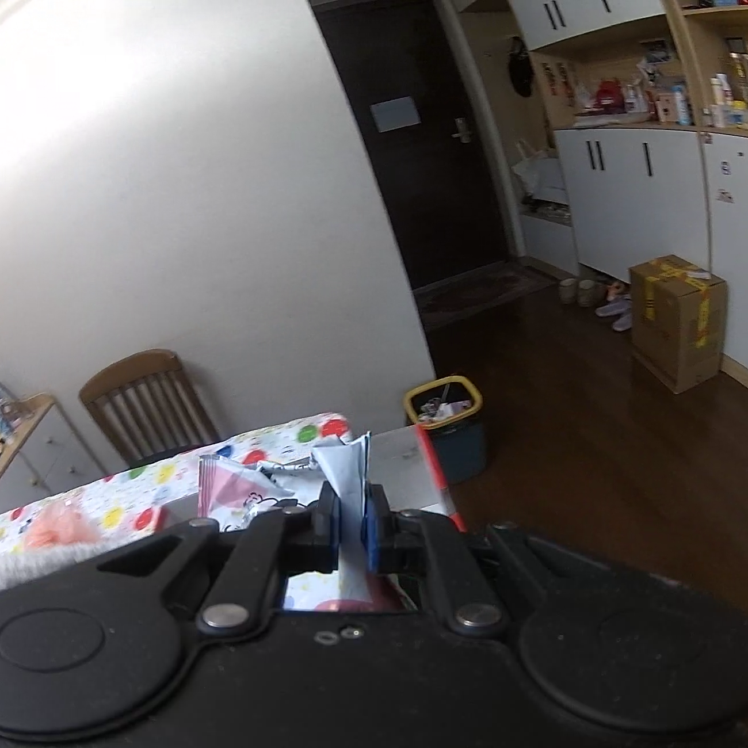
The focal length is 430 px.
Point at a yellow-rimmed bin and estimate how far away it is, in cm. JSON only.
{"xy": [457, 437], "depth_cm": 124.9}
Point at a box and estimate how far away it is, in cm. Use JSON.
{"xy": [678, 302], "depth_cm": 109.3}
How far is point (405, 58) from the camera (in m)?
2.07
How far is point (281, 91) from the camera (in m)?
0.93
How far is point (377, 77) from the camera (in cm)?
211.9
